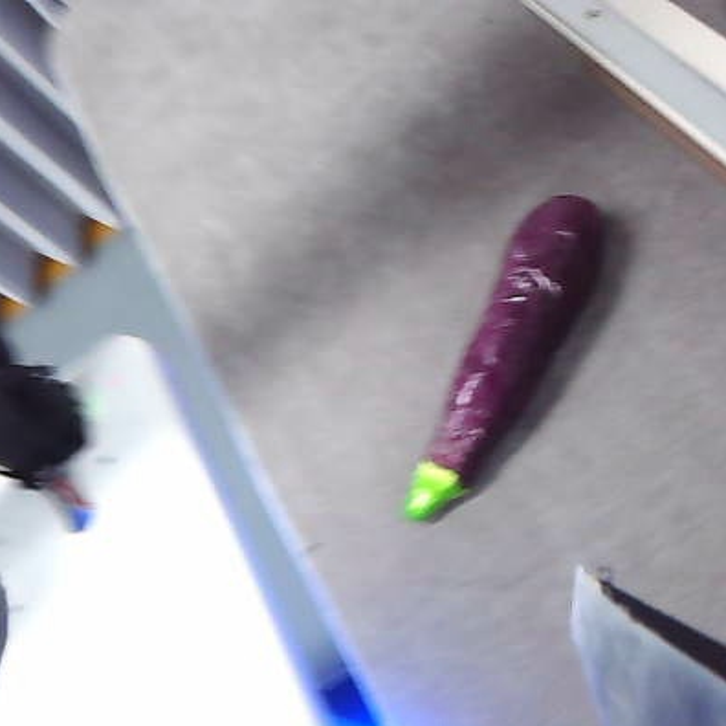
So how long's the eggplant? A rough figure will do. Don't use digits. fifteen centimetres
I'm wondering whether the eggplant is less wide than 6.4 centimetres. Reply YES or NO. YES
From this vantage point, how far off is the eggplant? A rough figure will do. Don't use digits. thirty-eight centimetres
